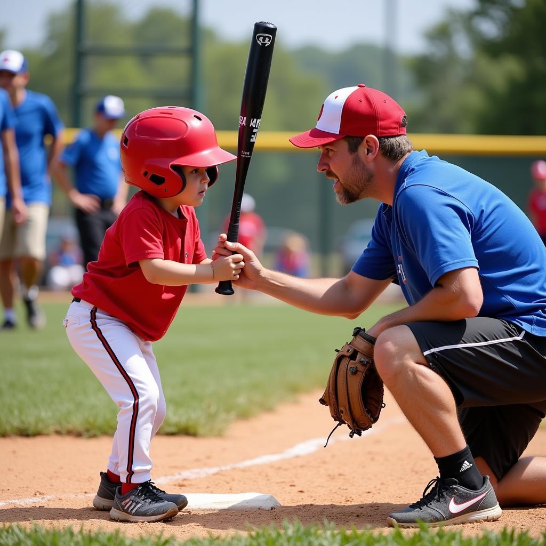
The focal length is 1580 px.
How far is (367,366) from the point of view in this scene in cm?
671

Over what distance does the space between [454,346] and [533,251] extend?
2.12 feet

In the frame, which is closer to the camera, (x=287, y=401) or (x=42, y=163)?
(x=287, y=401)

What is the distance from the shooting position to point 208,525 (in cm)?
615

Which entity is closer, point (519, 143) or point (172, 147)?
point (172, 147)

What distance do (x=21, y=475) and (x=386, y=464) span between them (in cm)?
208

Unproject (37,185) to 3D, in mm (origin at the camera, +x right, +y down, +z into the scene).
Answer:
(-2424, -895, 16187)

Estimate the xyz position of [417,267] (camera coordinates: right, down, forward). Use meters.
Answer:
(0.60, -0.02, 6.58)

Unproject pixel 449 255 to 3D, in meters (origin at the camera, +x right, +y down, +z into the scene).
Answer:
(0.65, -0.07, 5.86)

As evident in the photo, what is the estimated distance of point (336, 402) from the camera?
6820 mm

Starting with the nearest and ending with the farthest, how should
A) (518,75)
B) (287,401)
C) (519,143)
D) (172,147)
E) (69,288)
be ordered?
(172,147)
(287,401)
(519,143)
(69,288)
(518,75)

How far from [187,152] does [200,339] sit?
11.4 m

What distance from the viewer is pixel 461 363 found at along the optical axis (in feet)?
20.1

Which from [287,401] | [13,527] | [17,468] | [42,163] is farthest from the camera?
[42,163]

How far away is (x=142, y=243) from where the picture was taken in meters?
6.36

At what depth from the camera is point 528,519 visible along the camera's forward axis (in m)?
6.26

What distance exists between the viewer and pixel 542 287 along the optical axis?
6.48m

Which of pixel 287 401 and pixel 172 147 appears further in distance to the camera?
pixel 287 401

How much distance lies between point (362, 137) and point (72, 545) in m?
2.49

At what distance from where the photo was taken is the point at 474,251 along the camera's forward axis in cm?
633

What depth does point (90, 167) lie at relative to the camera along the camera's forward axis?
16891mm

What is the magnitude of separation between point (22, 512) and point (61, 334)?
11161 mm

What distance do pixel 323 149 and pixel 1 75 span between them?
8.73m
